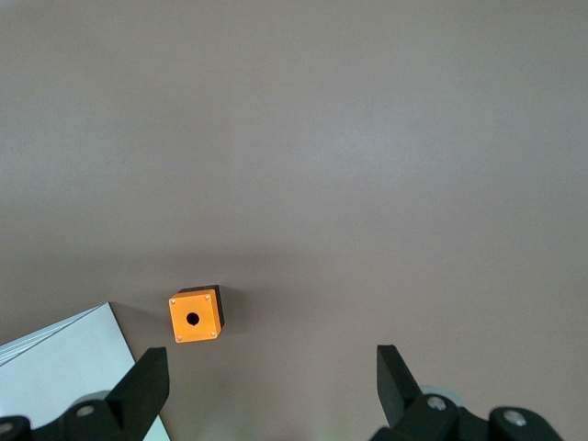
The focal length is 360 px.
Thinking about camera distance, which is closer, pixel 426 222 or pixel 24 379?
pixel 24 379

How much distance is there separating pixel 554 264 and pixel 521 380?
0.225 meters

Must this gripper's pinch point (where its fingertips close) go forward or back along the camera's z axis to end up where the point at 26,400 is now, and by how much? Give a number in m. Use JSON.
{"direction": "forward", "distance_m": 0.256}

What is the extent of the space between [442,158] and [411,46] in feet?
0.649

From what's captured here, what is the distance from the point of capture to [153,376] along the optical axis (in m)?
0.134

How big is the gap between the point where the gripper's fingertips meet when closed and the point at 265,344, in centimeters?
52.3

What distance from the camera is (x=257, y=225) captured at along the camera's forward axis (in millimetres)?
637

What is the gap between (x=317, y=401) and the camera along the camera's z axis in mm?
667

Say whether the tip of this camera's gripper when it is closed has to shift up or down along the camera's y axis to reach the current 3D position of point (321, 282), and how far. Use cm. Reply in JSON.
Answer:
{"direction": "down", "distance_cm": 5.0}

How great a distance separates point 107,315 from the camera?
63.2 centimetres

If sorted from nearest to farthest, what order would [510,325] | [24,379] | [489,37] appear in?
[24,379], [489,37], [510,325]

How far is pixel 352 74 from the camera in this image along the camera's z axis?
23.91 inches

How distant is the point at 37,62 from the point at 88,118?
0.127 meters

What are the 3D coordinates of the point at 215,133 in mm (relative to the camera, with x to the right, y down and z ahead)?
(-142, -155, 623)

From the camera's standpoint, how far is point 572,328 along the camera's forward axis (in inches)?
25.26

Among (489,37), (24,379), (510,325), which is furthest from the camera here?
(510,325)

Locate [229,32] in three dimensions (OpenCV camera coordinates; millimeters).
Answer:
(-115, -324, 605)

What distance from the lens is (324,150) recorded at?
0.621 metres

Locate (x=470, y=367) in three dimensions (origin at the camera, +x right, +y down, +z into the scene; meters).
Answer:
(0.324, 0.269, 0.654)

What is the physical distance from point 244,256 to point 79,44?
46.9 centimetres

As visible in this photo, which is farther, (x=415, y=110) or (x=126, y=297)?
(x=126, y=297)

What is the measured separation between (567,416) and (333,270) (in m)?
0.517

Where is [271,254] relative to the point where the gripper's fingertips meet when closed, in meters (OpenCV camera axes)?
(-0.034, -0.002, 0.477)

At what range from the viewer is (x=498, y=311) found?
64.2 centimetres

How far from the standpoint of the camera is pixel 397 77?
1.988ft

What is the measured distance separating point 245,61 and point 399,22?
0.268 meters
